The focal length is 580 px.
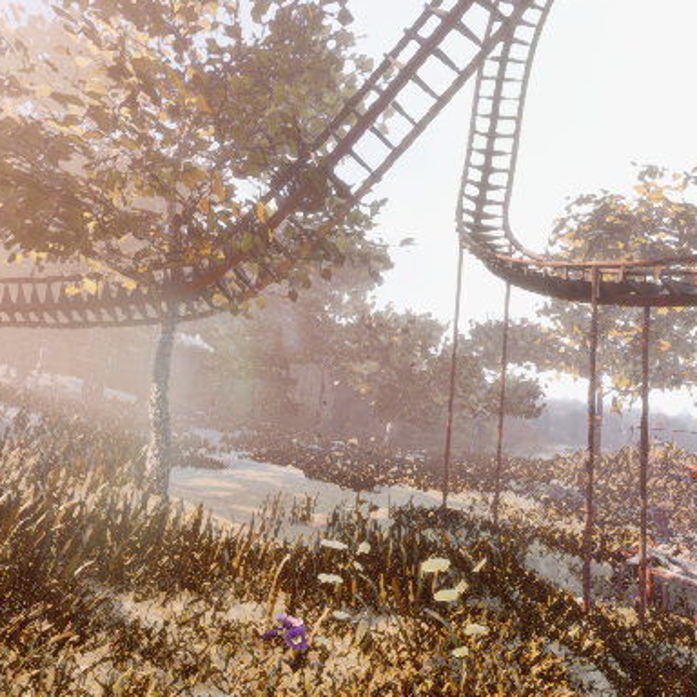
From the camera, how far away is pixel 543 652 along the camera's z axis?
421 inches

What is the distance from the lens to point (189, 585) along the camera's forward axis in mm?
11130

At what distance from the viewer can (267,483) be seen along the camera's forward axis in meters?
29.6

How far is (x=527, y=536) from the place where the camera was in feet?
79.8

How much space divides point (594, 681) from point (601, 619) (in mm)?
6184

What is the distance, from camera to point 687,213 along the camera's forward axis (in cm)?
4359

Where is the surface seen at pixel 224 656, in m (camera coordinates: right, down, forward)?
(-1.86, 4.52, 8.81)

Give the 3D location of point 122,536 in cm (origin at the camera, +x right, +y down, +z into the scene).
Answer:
(-428, 350, 1097)

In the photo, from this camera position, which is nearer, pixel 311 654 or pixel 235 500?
pixel 311 654

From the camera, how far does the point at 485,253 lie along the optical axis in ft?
71.7

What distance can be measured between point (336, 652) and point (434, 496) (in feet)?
79.9

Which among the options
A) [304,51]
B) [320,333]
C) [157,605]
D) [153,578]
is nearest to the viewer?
[157,605]

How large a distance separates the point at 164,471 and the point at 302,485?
11.0 m

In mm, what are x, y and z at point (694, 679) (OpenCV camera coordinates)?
(7673, 7338, 13828)

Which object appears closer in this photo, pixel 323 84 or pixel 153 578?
pixel 153 578

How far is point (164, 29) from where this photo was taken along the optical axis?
56.4 ft

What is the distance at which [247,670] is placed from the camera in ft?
28.0

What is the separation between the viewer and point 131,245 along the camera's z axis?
59.9m

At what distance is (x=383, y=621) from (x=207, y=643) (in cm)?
364

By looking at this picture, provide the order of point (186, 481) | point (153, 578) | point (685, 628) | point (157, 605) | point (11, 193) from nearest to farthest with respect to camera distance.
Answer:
point (157, 605), point (153, 578), point (11, 193), point (685, 628), point (186, 481)

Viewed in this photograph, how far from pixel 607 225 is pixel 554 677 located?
41.3m

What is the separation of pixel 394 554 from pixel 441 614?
21.3 ft

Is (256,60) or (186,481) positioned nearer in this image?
(256,60)
